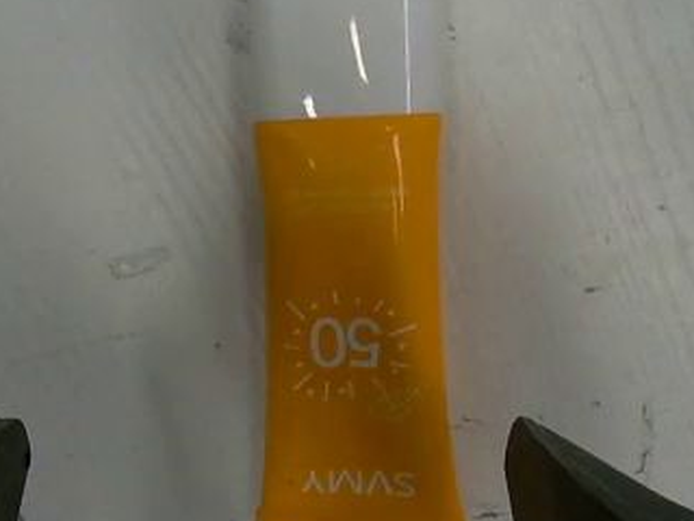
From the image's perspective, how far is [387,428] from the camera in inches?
6.65

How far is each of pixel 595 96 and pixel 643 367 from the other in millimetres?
55

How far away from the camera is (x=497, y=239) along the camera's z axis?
0.575 ft

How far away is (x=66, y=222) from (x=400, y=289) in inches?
2.99

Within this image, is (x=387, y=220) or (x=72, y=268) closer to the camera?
(x=387, y=220)

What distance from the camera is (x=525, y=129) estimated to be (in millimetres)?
171

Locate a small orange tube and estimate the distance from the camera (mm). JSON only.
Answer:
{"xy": [356, 309], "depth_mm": 164}

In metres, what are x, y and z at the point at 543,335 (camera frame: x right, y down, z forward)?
(0.040, 0.016, 0.178)

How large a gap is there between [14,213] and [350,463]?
0.092 metres

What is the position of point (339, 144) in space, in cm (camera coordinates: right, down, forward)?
(-0.2, -2.1, 16.0)

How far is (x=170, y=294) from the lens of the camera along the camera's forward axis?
7.28 inches

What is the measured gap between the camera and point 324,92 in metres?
0.174

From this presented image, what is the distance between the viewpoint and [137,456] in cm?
19.3

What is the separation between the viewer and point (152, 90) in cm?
17.8

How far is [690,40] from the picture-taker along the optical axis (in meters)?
0.165
